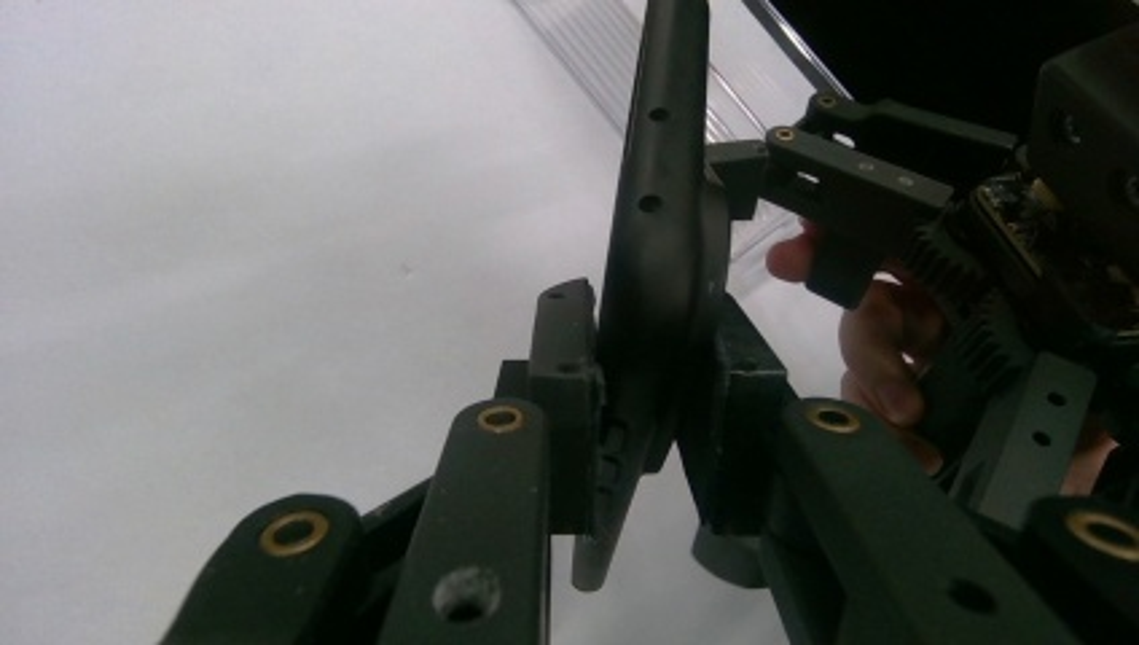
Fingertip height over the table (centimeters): 13.6
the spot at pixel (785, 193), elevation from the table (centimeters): 13.1
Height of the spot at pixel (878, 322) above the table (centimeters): 11.4
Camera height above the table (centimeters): 22.7
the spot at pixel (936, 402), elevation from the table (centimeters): 12.2
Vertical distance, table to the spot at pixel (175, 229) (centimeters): 0.0
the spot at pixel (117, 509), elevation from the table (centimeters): 0.0
